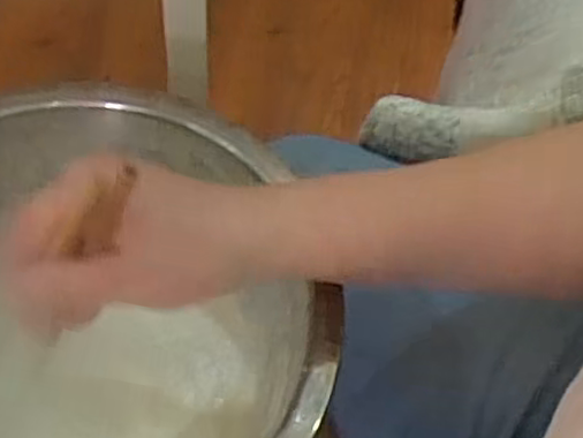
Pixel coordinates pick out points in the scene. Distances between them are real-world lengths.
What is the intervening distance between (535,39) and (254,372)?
0.27m

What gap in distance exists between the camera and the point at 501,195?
31.3 centimetres

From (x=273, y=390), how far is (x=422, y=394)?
8.4cm

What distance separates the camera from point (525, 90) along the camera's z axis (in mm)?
474

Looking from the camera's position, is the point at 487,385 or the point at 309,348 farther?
the point at 487,385

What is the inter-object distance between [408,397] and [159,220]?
0.20m

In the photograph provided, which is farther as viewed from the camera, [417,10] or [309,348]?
[417,10]

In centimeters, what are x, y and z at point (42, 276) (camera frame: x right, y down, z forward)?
(-10.4, 2.4, 30.8)

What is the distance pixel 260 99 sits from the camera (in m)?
1.10

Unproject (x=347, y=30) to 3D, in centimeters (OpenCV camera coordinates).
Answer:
(7.8, -26.8, 111.7)

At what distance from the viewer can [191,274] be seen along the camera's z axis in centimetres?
30.0

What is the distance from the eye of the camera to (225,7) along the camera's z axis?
1068 mm

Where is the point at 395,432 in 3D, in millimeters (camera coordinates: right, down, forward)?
(59, 121, 424)

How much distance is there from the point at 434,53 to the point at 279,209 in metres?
0.88

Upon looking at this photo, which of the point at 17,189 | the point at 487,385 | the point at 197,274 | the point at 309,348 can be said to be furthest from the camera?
the point at 17,189

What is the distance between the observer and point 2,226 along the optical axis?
0.46 metres

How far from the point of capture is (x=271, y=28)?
42.84 inches

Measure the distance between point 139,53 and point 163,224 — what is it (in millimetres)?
615

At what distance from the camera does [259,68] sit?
108.6cm

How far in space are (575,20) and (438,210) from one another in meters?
0.23

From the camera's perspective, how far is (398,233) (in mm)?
308

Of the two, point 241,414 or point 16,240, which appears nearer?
point 16,240

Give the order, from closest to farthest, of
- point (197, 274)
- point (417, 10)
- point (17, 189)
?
point (197, 274) → point (17, 189) → point (417, 10)
